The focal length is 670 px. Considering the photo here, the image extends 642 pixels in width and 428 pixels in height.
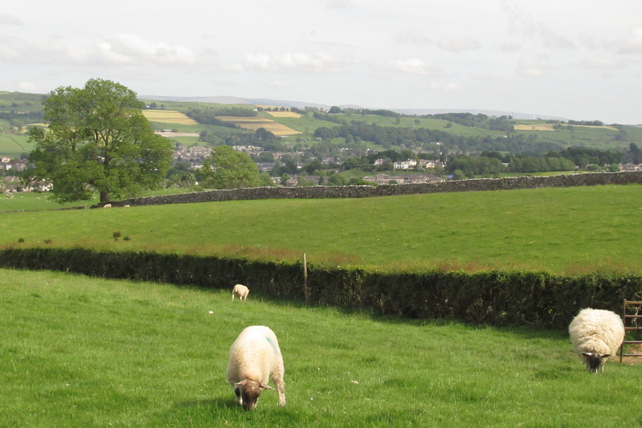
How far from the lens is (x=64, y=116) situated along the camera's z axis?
197 feet

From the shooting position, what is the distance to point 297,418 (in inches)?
344

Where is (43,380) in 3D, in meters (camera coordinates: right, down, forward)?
(-4.51, 2.71, 10.85)

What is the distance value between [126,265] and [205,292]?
592 cm

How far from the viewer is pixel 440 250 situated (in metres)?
26.1

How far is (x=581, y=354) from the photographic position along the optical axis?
44.6 feet

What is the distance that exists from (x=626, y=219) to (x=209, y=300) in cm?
1675

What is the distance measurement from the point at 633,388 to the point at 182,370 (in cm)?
789

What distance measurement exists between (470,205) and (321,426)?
90.7 ft

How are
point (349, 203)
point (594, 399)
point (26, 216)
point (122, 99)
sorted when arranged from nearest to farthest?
point (594, 399) → point (349, 203) → point (26, 216) → point (122, 99)

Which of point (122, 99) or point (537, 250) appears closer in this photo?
point (537, 250)

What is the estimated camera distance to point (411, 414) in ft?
30.3

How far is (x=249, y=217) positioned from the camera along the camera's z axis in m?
39.7

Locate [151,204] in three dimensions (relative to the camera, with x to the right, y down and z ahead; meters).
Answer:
(-14.67, -0.82, 57.64)

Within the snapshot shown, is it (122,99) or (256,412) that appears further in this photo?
(122,99)

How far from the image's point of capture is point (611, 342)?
45.4 feet

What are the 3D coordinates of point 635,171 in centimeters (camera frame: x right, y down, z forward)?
(1845, -247, 3893)

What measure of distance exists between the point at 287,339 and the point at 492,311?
652 centimetres

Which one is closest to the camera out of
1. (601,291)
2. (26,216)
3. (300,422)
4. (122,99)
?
(300,422)

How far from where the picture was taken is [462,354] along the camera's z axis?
1544cm

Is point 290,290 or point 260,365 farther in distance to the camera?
point 290,290

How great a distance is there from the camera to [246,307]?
21.3 m

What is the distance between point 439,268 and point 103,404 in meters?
12.7
